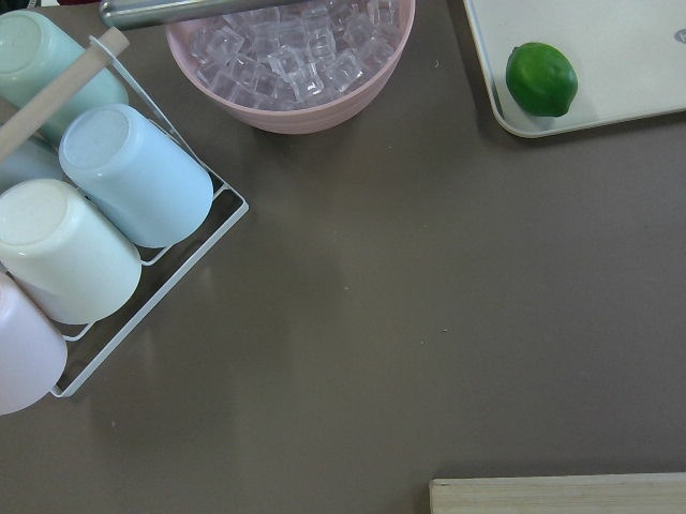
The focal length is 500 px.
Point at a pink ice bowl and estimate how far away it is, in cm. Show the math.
Location: (291, 53)
Edges: (179, 66), (394, 66)
Span in the image = 394 - 179 = 215 px
True span ≈ 16.8 cm
Distance = focal length × true span / span in the image = 500 × 16.8 / 215 = 39.1 cm
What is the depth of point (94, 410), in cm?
42.1
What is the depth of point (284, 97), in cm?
40.8
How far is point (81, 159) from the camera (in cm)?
29.8
